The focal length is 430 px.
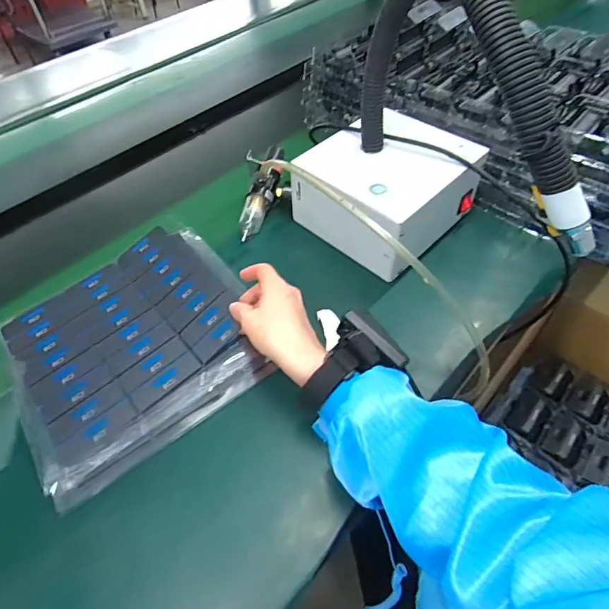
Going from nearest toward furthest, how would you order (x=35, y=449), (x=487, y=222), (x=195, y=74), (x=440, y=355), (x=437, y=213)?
1. (x=35, y=449)
2. (x=440, y=355)
3. (x=437, y=213)
4. (x=487, y=222)
5. (x=195, y=74)

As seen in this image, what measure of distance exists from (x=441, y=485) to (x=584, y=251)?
218 millimetres

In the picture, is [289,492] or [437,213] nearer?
[289,492]

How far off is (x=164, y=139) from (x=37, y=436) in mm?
586

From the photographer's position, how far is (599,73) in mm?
602

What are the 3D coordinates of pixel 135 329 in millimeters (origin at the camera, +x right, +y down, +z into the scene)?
(-190, 27, 483)

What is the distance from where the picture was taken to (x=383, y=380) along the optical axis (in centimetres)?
35.3

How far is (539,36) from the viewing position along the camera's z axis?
682 mm

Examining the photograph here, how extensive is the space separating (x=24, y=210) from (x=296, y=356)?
633 millimetres

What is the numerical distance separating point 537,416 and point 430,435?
0.527 meters

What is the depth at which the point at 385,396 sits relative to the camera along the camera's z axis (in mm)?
341

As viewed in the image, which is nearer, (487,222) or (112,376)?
(112,376)

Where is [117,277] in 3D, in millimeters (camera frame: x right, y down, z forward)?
(-235, -34, 531)

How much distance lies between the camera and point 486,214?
2.037 feet

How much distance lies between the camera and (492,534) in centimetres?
31.6

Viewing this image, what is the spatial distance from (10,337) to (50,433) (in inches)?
5.68

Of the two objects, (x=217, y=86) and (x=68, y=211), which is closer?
(x=68, y=211)

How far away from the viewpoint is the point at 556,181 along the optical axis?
1.073ft

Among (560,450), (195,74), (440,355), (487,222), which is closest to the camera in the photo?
(440,355)

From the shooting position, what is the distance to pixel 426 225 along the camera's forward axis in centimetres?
52.7

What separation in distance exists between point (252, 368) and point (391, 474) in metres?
0.184

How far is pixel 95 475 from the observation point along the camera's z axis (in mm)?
405

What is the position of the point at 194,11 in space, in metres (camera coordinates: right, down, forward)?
(-0.645, -1.707, 2.319)
